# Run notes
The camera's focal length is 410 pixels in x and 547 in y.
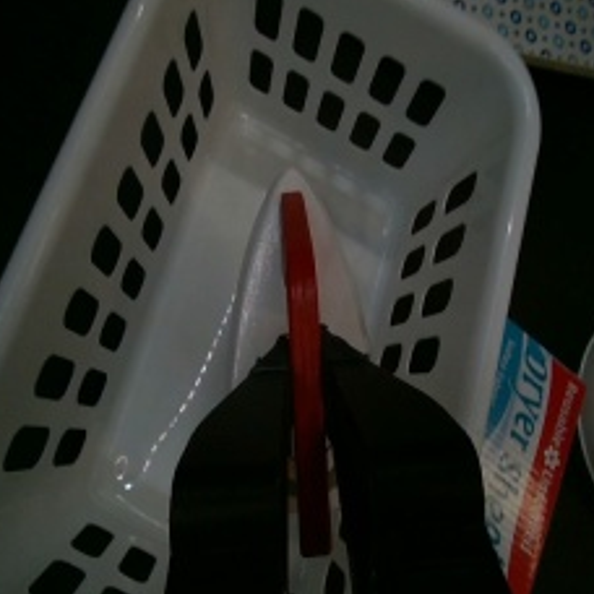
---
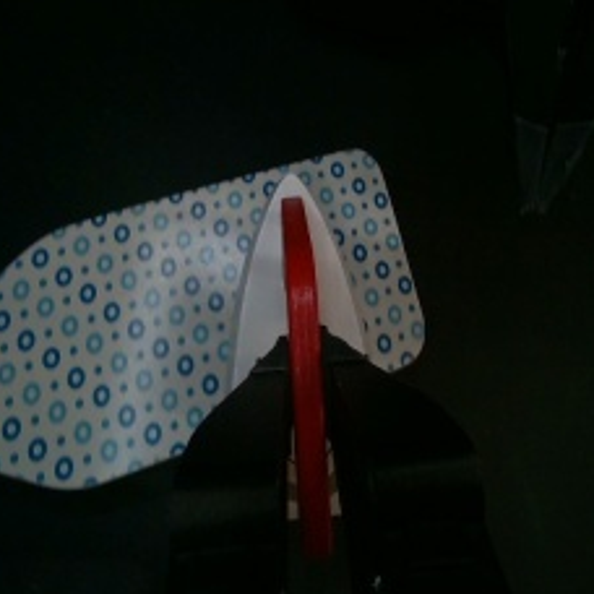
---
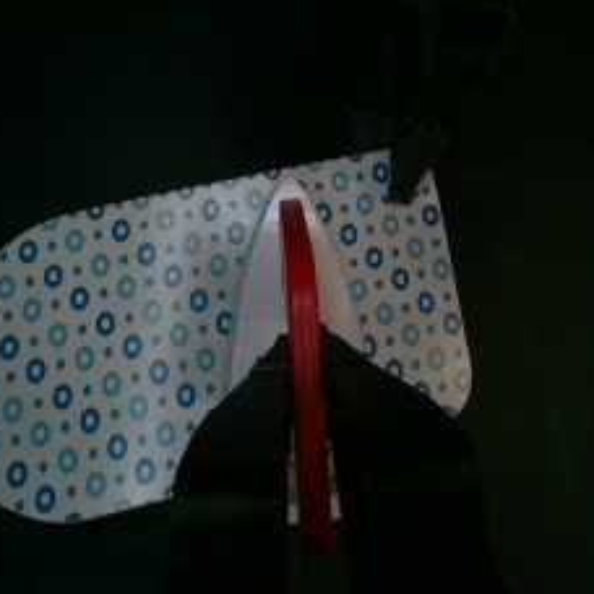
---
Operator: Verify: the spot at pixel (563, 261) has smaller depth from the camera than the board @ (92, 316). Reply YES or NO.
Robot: NO
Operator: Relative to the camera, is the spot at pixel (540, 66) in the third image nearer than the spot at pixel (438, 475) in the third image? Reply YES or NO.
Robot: NO
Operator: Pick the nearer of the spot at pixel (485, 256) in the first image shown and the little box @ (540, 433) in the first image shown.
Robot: Should be the spot at pixel (485, 256) in the first image shown.
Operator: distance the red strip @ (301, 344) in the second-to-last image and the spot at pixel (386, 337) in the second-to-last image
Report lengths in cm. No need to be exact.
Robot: 15 centimetres or so.
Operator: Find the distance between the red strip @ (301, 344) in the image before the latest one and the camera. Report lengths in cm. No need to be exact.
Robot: About 11 centimetres from the camera.
